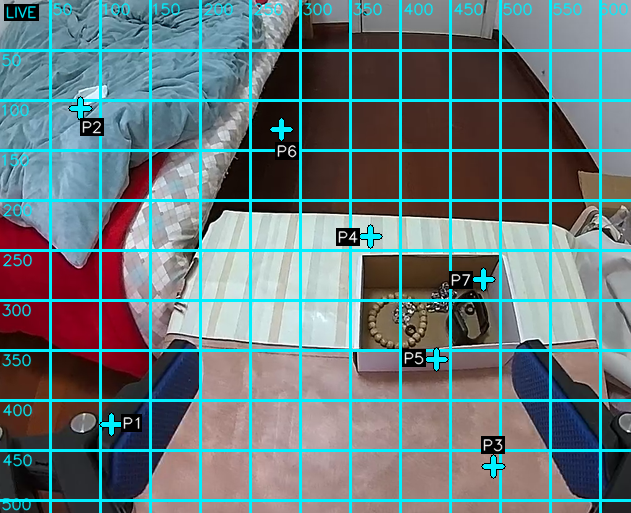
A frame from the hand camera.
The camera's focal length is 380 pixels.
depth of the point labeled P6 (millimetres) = 1499
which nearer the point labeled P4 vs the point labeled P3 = point labeled P3
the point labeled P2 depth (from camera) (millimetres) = 602
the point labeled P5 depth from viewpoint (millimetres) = 386
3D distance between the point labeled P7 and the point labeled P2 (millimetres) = 767
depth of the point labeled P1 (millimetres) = 73
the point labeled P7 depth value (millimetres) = 458
